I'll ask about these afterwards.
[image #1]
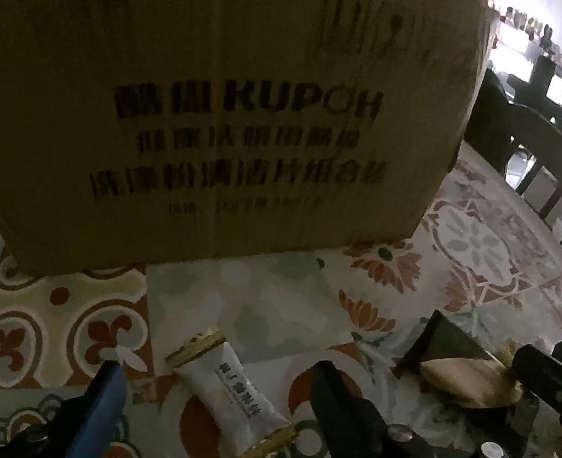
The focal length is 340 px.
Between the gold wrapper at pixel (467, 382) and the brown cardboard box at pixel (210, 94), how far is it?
It's about 0.157 m.

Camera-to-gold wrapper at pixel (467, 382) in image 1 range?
Looks like 0.128 m.

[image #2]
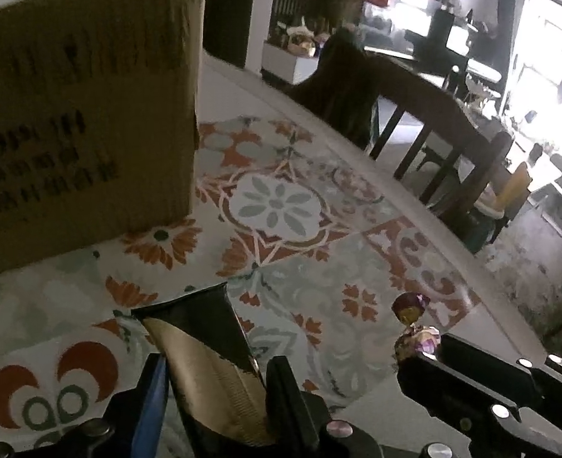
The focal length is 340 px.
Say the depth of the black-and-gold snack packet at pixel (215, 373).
Somewhere near 0.110 m.

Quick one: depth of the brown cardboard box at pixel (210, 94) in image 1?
The camera is 0.110 m from the brown cardboard box at pixel (210, 94) in image 1.

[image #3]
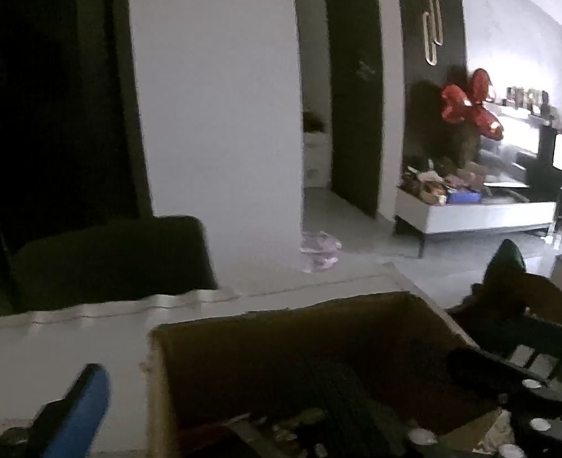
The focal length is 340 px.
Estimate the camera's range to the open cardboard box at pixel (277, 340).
0.269 m.

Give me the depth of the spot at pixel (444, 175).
I'd say 2.345 m.

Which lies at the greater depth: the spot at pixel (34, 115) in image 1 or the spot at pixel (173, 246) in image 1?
The spot at pixel (173, 246) in image 1 is deeper.

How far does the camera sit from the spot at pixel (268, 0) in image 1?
The depth is 0.092 m.

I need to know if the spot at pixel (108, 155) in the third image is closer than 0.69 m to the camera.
no

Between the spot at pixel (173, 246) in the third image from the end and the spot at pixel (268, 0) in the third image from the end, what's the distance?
My estimate is 0.115 m.

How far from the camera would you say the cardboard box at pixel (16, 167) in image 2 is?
Roughly 0.128 m from the viewpoint.

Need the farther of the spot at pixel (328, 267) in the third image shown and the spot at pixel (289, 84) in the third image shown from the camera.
It would be the spot at pixel (328, 267) in the third image shown.

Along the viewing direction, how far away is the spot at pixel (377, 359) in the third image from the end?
Approximately 0.145 m.

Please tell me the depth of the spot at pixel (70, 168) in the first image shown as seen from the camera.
It's roughly 0.111 m from the lens.

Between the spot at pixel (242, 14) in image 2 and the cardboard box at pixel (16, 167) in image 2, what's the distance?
I get 2.806 m.

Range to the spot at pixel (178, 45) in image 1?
Roughly 0.095 m.

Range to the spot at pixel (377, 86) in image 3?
Depth: 2.527 m.

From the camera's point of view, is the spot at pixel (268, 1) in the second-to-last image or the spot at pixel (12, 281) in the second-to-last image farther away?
The spot at pixel (268, 1) in the second-to-last image, I'd say.

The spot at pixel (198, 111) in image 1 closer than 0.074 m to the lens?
no

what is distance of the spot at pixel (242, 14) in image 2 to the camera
The spot at pixel (242, 14) in image 2 sits about 2.363 m away.

